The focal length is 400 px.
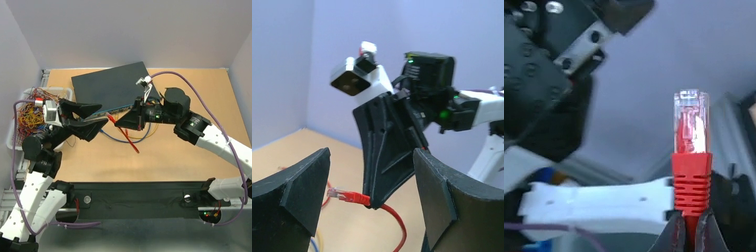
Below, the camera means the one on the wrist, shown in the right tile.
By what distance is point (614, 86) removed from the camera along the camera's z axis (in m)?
0.742

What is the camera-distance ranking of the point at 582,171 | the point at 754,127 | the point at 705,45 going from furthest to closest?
the point at 582,171
the point at 705,45
the point at 754,127

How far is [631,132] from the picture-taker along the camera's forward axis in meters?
0.817

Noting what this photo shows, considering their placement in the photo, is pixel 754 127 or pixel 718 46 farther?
pixel 718 46

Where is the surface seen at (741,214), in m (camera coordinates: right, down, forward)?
(0.142, 0.114, 0.499)

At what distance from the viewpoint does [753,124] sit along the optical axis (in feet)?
2.122

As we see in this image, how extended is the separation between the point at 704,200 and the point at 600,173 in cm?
73.5

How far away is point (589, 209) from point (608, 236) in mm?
356

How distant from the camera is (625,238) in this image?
2.551ft

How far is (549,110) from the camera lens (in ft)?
0.704

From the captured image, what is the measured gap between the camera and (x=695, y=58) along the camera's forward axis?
702mm

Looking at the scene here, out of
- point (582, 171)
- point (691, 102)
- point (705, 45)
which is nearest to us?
point (691, 102)

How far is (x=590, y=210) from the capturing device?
49.3 centimetres

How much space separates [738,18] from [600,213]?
15.11 inches

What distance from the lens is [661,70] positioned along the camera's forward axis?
0.721 metres

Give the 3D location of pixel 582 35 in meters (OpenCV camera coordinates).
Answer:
(-0.023, -0.045, 0.215)

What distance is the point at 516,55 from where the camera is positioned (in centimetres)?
21.1

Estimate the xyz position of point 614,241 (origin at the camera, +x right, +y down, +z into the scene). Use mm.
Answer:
(-31, 229, 803)

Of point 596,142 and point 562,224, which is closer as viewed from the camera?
point 562,224

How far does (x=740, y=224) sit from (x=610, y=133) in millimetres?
389

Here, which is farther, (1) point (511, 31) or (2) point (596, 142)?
(2) point (596, 142)

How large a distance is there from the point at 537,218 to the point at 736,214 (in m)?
0.242

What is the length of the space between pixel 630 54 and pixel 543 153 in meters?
0.372
